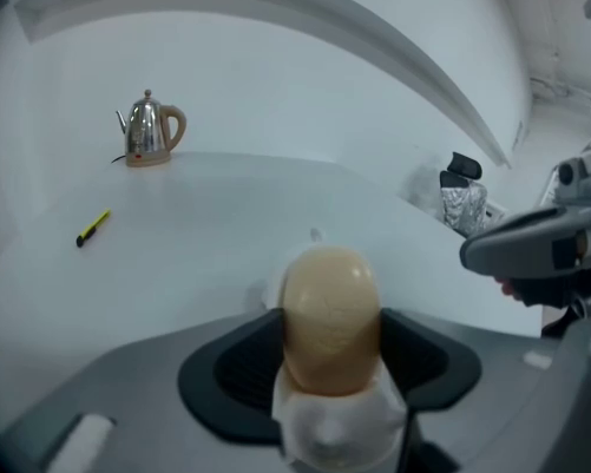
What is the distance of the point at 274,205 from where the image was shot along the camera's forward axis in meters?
0.350

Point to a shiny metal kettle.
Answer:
[151,129]

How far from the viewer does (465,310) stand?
0.172m

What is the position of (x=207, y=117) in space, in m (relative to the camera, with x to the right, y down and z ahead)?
(-0.361, -0.452, 0.596)

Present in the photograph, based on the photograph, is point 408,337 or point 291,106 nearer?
point 408,337

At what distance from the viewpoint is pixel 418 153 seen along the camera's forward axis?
1.023 metres

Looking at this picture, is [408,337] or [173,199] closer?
[408,337]

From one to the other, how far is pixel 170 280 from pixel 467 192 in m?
1.508

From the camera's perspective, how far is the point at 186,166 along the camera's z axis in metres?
0.492

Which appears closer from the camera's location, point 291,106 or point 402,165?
point 291,106

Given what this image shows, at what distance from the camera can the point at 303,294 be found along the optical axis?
93mm

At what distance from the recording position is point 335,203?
1.334ft

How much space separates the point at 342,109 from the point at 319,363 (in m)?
0.953

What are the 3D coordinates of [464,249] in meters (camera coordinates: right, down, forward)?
(0.126, 0.012, 0.098)

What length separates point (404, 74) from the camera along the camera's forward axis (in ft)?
2.121

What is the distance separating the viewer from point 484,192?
0.816 metres

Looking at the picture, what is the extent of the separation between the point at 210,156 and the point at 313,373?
2.413 ft

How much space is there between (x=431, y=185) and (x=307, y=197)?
1519mm
